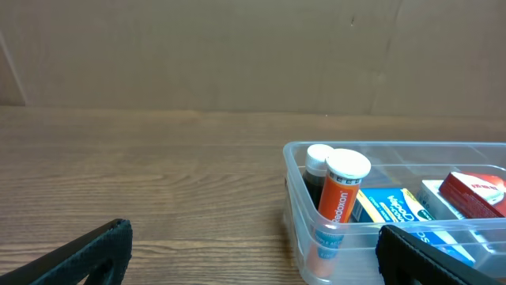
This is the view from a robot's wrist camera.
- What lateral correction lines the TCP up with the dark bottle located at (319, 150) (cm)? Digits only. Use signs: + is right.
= 6
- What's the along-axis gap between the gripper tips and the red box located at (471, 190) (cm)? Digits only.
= 16
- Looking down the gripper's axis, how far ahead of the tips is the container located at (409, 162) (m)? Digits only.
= 0.22
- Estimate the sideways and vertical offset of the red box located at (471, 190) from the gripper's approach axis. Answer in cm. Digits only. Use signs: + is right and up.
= 24, -10
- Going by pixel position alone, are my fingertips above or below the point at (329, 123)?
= below
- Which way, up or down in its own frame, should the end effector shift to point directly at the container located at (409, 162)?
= down
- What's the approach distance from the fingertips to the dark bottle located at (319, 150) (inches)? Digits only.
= 6
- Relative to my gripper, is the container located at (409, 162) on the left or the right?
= right
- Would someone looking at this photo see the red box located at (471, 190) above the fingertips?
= yes
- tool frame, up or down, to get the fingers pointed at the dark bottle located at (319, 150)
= down
